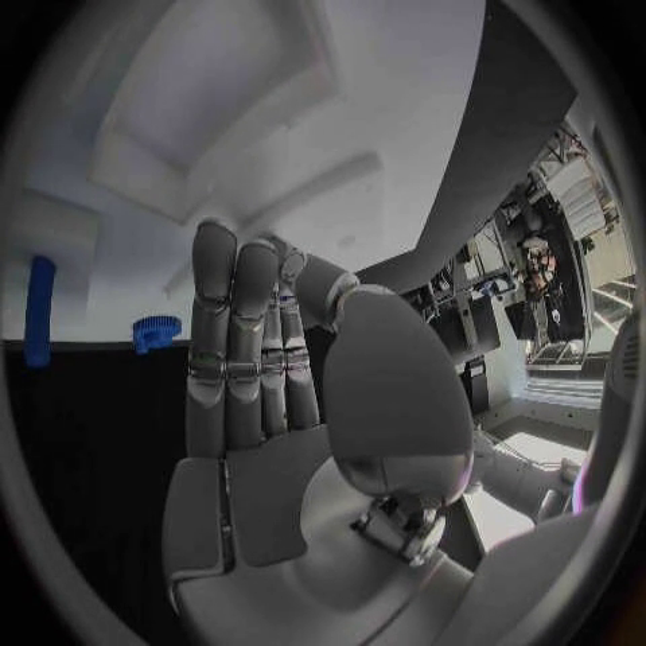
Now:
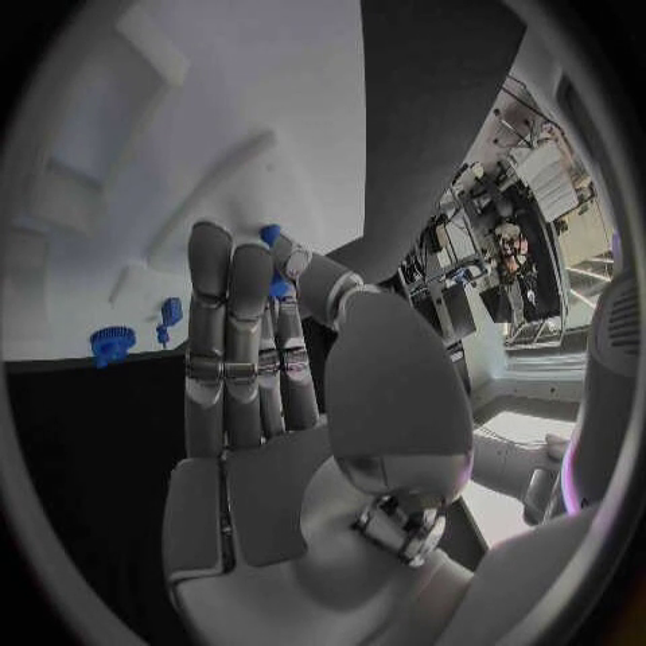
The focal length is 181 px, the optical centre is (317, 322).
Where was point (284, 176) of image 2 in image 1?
[374, 193]
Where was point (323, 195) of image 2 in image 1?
[397, 213]
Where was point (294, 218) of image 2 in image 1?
[366, 230]
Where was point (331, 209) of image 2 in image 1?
[399, 225]
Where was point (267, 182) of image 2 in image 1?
[358, 195]
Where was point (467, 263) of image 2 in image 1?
[495, 276]
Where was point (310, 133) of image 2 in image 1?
[406, 159]
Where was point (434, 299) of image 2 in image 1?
[460, 310]
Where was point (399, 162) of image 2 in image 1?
[462, 188]
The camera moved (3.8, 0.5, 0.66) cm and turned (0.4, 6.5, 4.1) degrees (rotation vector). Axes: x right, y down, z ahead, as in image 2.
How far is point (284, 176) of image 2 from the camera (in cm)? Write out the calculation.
Match in image 1: (374, 193)
Lens distortion: too large to triangulate
Depth by eye ≈ 9.3 cm
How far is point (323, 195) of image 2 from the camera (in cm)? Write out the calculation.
Match in image 1: (397, 213)
Lens distortion: too large to triangulate
Depth by eye ≈ 12.3 cm
